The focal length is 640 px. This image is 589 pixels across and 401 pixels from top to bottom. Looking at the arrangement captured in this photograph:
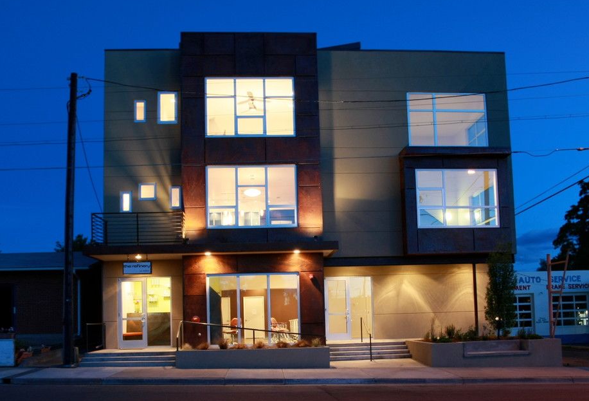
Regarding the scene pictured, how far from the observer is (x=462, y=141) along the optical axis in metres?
23.2

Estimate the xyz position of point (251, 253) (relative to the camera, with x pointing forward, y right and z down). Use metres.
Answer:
(20.23, -1.36, 1.68)

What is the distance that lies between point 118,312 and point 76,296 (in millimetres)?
2740

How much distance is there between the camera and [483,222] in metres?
21.5

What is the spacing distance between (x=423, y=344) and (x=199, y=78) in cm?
1109

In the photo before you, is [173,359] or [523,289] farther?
[523,289]

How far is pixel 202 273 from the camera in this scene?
20.3 m

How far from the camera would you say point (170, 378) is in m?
16.2

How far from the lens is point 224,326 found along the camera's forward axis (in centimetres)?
1881

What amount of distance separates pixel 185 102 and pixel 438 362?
11.3 m

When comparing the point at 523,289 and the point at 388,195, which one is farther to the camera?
the point at 523,289

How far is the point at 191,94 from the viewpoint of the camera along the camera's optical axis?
2093 cm

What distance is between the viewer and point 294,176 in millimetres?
20926

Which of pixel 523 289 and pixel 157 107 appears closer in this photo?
pixel 157 107

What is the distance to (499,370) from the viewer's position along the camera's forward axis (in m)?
17.9

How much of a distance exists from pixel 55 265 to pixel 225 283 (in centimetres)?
668

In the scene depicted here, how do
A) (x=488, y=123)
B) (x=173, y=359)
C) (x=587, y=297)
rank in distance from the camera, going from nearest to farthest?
1. (x=173, y=359)
2. (x=488, y=123)
3. (x=587, y=297)

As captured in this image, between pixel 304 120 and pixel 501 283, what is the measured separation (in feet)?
26.6

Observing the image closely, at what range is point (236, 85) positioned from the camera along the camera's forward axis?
836 inches

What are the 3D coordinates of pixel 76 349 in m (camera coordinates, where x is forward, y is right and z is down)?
(18.80, -6.46, 4.43)

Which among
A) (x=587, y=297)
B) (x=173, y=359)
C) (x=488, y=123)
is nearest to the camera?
(x=173, y=359)

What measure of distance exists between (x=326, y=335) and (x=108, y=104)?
1091 cm

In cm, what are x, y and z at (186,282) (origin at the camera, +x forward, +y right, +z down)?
(2022, -343, 260)
